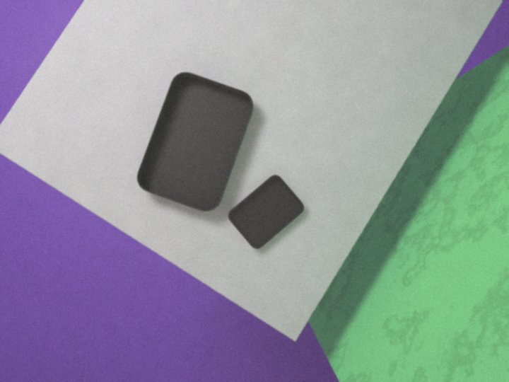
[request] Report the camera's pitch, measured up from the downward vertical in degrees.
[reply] 3
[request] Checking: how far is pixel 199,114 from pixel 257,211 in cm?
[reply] 24.7
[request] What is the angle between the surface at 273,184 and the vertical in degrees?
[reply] 90
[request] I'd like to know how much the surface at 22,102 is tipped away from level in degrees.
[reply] 0
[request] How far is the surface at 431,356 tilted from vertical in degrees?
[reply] 0
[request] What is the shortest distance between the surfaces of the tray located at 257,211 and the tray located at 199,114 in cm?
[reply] 2.7
